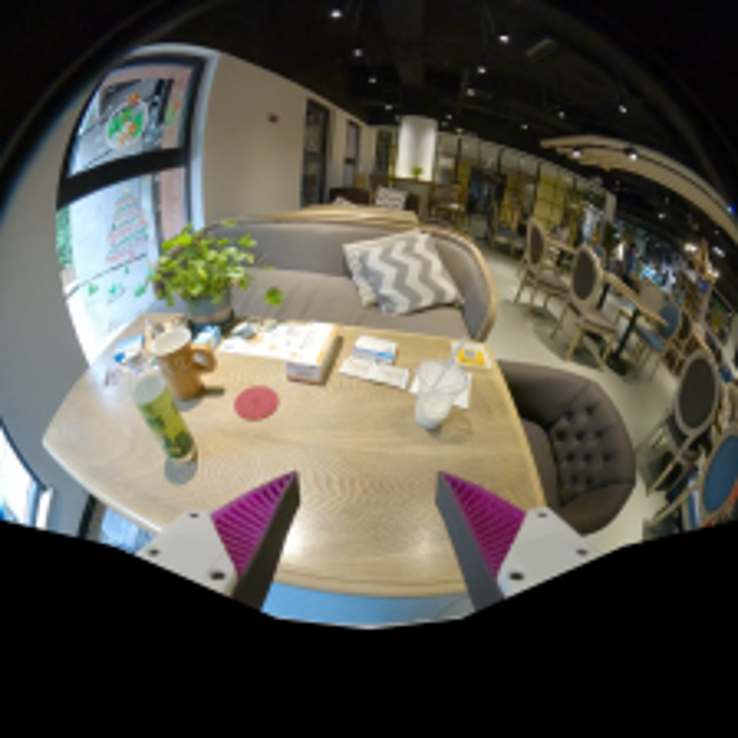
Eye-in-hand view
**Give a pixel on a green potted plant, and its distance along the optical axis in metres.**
x=205, y=268, 0.579 m

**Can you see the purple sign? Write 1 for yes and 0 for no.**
0

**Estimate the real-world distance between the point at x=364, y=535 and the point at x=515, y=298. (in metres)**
approx 3.232 m

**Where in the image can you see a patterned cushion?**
x=403, y=271

